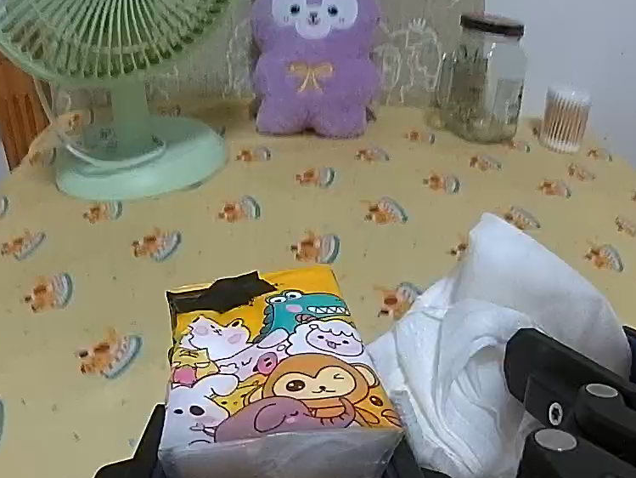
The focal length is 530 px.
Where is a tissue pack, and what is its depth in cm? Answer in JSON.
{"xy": [282, 414], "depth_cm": 10.0}
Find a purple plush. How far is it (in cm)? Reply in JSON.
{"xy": [315, 15], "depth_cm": 49.1}
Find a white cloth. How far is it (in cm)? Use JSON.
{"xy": [437, 361], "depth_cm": 12.5}
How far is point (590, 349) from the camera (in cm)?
12.3
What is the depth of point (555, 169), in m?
0.49
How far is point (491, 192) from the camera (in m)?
0.45
